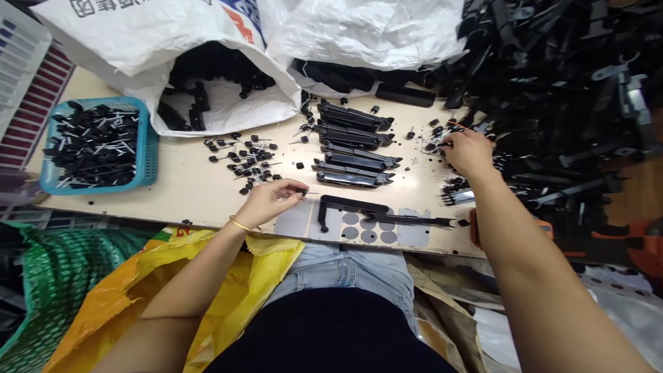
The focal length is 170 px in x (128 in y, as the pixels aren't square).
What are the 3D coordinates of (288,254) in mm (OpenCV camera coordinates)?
(-94, 192, 363)

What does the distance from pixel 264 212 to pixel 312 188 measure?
149 millimetres

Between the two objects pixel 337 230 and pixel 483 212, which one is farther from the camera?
pixel 337 230

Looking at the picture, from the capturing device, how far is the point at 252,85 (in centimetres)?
38.9

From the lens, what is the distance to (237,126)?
1.187ft

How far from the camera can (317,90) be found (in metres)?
0.398

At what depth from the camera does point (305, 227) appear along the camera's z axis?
0.358 metres

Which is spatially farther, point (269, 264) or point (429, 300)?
point (429, 300)

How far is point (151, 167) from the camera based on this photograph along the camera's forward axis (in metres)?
0.347

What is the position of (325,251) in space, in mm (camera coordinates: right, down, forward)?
(-15, 205, 406)

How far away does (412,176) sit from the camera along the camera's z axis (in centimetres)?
38.5

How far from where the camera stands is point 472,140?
31.6cm

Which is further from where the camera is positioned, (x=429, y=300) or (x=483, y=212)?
(x=429, y=300)

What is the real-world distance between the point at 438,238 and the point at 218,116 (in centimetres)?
58.5

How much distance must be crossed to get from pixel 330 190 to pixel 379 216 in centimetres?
12.0

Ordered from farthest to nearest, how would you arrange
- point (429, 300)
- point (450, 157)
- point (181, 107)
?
point (429, 300)
point (181, 107)
point (450, 157)

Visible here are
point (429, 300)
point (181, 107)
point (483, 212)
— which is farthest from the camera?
point (429, 300)

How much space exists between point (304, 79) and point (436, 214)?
47.1 cm

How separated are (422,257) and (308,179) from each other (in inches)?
32.97

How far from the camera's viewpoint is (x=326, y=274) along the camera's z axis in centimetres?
32.2

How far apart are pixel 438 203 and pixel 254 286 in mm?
434

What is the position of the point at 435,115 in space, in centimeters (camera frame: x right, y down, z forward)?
(23.5, -21.0, 41.3)

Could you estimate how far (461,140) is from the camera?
0.325 m
